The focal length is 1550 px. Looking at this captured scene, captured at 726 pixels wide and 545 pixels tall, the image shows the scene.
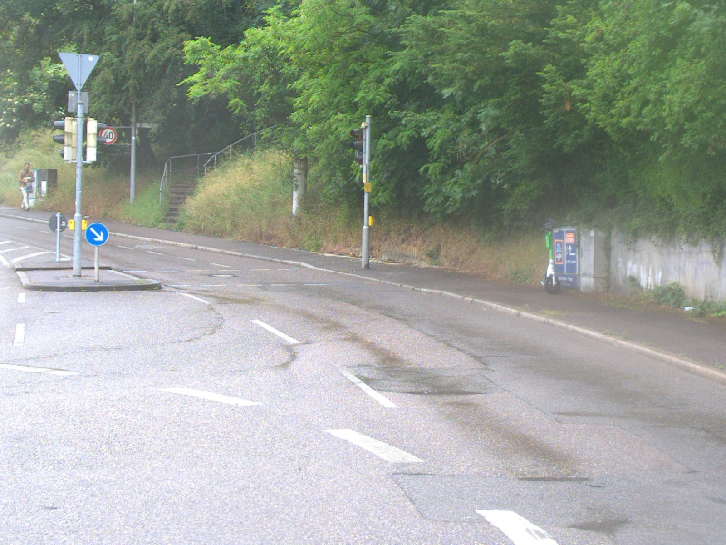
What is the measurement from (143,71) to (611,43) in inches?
1213

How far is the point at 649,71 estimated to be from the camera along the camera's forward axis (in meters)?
20.7

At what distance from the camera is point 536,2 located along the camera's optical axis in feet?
82.7

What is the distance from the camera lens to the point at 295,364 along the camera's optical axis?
16.5 metres

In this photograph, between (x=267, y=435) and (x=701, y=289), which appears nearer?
(x=267, y=435)

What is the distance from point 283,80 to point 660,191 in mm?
17752

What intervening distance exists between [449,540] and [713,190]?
50.6 feet

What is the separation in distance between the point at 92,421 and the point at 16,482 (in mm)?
2540

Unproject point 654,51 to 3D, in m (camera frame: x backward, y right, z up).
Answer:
(-20.33, 3.80, 2.87)

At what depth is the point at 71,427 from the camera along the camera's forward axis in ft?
38.5

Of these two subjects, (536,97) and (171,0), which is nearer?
(536,97)

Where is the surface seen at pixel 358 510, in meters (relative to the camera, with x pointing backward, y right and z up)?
(-8.53, -0.02, -1.30)

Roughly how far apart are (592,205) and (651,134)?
8.86 m

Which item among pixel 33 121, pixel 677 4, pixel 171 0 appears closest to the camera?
pixel 677 4

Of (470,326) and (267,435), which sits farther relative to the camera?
(470,326)

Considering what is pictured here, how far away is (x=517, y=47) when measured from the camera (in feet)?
83.0

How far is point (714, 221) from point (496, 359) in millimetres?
6902

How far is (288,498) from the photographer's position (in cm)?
883

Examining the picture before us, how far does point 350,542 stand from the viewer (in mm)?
7697

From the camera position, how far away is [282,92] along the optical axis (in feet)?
132

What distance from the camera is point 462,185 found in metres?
32.8

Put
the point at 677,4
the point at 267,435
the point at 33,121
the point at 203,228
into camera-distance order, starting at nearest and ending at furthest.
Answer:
the point at 267,435 → the point at 677,4 → the point at 203,228 → the point at 33,121

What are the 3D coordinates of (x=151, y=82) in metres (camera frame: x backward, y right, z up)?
(-51.06, -6.96, 6.20)
